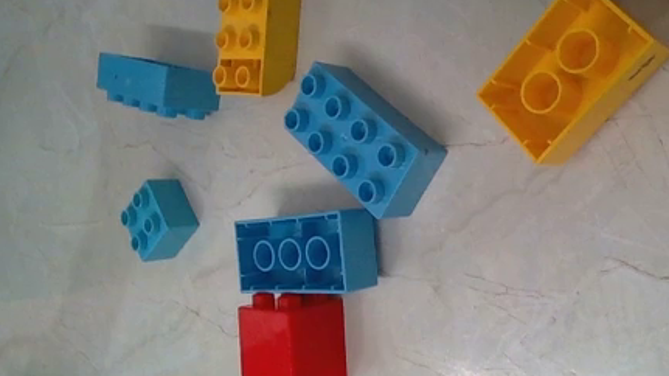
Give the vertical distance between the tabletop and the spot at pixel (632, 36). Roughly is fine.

The spot at pixel (632, 36) is 19 mm above the tabletop.

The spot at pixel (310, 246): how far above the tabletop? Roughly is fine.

Relative to the tabletop, the height of the spot at pixel (310, 246) is 21 mm.

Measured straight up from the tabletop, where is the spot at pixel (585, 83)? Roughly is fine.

The spot at pixel (585, 83) is 16 mm above the tabletop.

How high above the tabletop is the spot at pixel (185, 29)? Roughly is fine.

Measured up from the tabletop, the spot at pixel (185, 29) is at 0 mm.

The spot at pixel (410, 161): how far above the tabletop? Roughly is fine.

Relative to the tabletop, the height of the spot at pixel (410, 161) is 19 mm.

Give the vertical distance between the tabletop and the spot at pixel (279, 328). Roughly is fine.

Relative to the tabletop, the height of the spot at pixel (279, 328) is 31 mm.

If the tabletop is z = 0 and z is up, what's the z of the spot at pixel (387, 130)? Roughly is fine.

The spot at pixel (387, 130) is 19 mm above the tabletop.

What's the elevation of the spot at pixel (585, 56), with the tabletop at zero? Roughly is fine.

The spot at pixel (585, 56) is 16 mm above the tabletop.

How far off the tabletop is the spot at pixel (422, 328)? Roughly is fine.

Measured up from the tabletop, the spot at pixel (422, 328) is at 0 mm.

